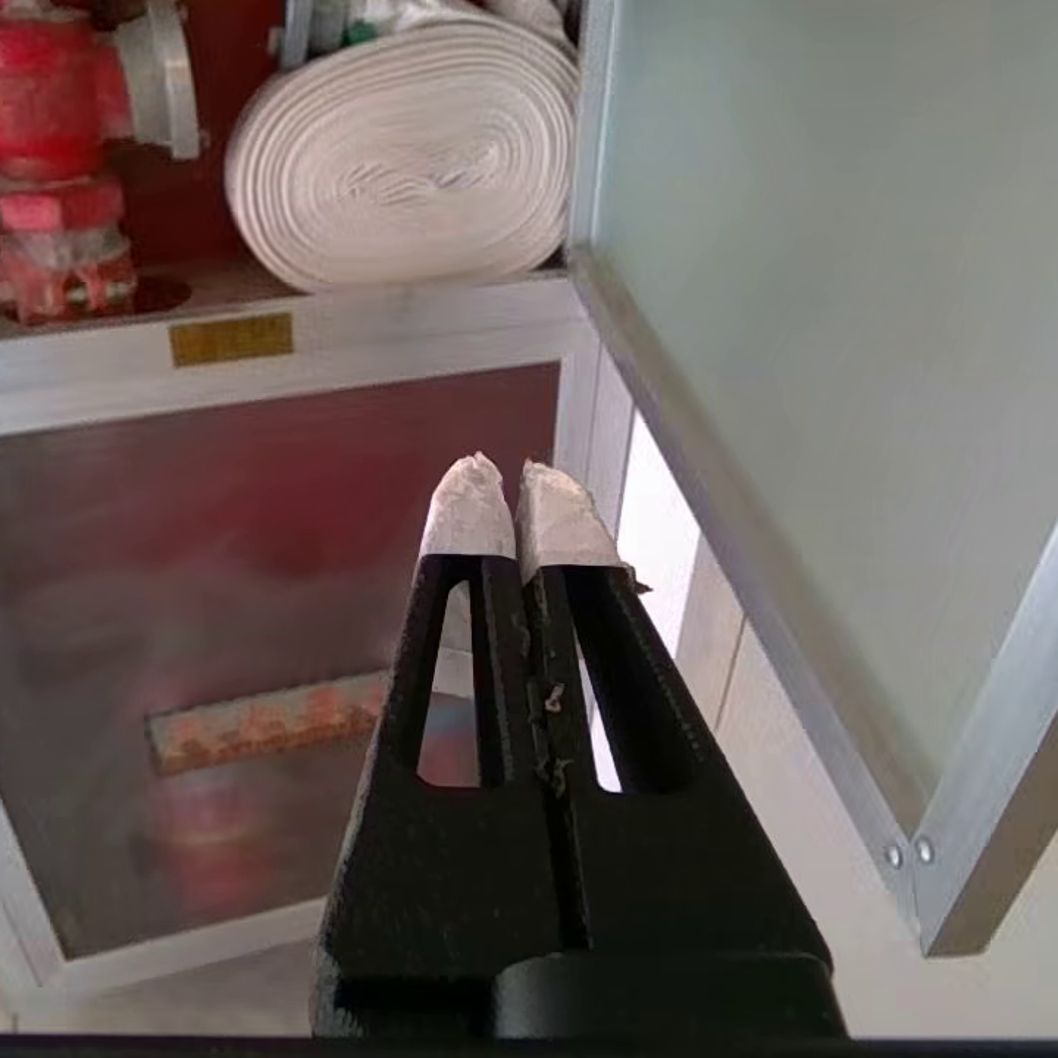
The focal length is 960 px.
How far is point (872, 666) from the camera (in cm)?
36.3
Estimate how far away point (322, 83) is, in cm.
66.8
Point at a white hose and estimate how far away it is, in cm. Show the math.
Location: (397, 171)
Edges: (226, 166), (573, 144)
Size in the image = √((573 − 226)² + (166 − 144)²) = 348 px
Actual size ≈ 25.8 cm
Distance from the camera = focal length × actual size ÷ size in the image = 960 × 25.8 ÷ 348 = 71.2 cm
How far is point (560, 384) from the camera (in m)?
0.811
